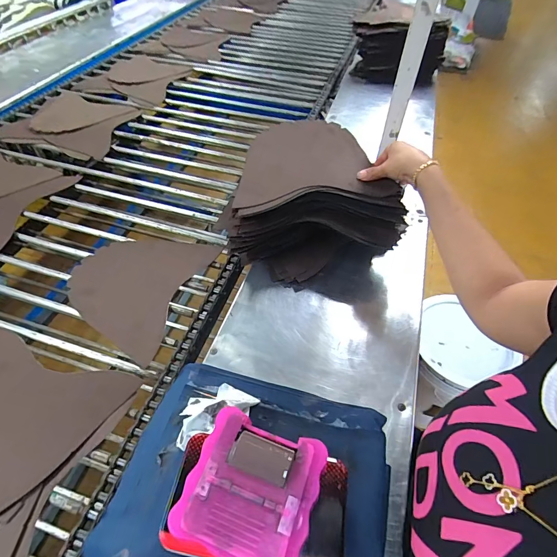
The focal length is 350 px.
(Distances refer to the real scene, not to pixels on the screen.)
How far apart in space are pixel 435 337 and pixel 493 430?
800mm

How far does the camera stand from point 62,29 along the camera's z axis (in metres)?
1.43

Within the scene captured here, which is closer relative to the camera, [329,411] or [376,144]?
[329,411]

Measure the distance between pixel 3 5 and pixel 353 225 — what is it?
1636 millimetres

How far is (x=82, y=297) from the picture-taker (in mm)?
583

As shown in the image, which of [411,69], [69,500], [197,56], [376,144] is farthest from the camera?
[197,56]

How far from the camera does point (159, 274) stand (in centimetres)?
61.0

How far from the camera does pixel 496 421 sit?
0.826ft

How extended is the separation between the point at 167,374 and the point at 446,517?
15.51 inches

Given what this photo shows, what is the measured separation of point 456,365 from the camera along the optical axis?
933 mm

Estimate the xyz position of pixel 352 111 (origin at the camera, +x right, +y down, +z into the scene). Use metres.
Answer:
(0.214, -0.482, 1.010)

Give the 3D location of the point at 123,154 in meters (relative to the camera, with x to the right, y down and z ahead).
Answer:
(-0.391, -0.311, 0.884)

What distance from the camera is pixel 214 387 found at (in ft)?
1.57

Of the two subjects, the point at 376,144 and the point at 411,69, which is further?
the point at 376,144

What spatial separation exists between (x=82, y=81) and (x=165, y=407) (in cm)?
116.3

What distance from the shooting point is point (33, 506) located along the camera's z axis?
402 millimetres

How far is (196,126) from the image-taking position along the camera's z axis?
3.192 ft

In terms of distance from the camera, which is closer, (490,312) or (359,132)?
(490,312)

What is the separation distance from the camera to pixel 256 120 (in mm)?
993

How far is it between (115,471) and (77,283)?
1.061 feet

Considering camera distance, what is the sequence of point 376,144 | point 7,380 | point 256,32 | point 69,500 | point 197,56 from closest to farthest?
point 69,500 → point 7,380 → point 376,144 → point 197,56 → point 256,32

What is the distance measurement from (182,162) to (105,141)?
0.23 m

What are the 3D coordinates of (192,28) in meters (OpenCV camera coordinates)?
(-0.364, -1.061, 1.488)
